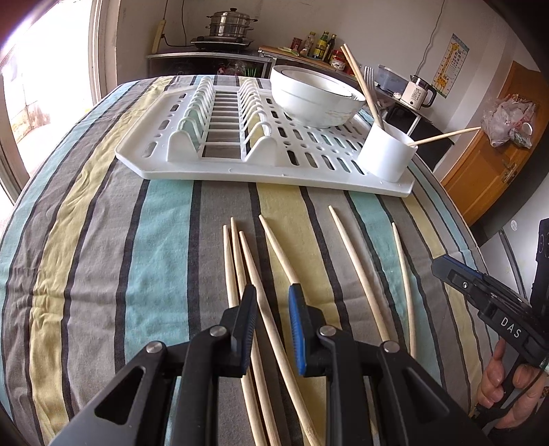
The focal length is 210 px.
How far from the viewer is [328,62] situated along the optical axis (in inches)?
42.15

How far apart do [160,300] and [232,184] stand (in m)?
0.118

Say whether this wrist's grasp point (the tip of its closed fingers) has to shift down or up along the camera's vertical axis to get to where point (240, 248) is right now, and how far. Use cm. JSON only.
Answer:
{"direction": "up", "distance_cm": 2.6}

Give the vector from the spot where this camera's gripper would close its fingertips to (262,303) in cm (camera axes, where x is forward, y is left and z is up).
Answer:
(0.1, 0.5, -0.8)

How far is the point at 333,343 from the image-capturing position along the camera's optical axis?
69 mm

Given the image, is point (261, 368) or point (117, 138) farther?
point (117, 138)

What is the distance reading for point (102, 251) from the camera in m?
0.122

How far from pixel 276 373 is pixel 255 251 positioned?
86 millimetres

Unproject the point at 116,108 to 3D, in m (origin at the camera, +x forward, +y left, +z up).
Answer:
(0.250, 0.277, 0.228)

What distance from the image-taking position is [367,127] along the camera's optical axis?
1.147ft

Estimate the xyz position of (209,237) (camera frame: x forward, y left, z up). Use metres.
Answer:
(0.152, 0.046, -0.001)

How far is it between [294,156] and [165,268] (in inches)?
7.16

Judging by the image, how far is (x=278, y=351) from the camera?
0.114 metres

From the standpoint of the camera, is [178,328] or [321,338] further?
[178,328]

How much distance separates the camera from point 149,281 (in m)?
0.122

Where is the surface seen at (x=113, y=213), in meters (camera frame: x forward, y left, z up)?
(0.142, 0.134, 0.019)

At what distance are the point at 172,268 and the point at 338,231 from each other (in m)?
0.142

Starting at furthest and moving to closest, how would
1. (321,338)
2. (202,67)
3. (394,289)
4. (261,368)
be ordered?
(202,67), (394,289), (261,368), (321,338)

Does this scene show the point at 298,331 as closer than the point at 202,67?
Yes

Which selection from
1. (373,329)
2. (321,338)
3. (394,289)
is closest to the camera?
(321,338)

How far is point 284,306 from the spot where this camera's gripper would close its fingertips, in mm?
16

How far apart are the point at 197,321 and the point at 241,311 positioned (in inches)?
1.75

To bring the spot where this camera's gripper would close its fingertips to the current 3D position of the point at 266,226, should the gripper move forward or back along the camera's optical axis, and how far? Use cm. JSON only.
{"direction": "forward", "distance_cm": 3.6}

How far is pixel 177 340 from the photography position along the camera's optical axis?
10.6 cm

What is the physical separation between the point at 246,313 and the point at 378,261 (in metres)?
0.140

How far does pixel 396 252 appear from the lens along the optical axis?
18.9cm

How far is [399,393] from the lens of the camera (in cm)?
4.1
